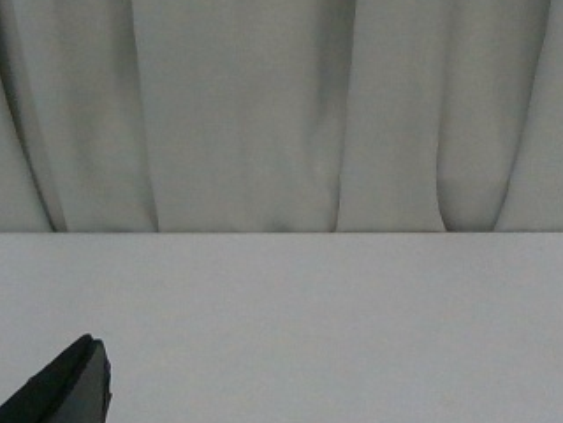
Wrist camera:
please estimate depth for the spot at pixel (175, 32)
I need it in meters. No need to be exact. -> 0.44 m
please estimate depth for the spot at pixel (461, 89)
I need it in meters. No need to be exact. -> 0.47 m
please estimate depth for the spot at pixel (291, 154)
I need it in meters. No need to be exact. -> 0.51 m
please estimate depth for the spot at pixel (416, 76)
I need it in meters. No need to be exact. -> 0.45 m
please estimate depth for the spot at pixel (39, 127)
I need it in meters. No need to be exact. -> 0.53 m
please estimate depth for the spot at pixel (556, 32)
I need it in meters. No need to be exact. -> 0.43 m
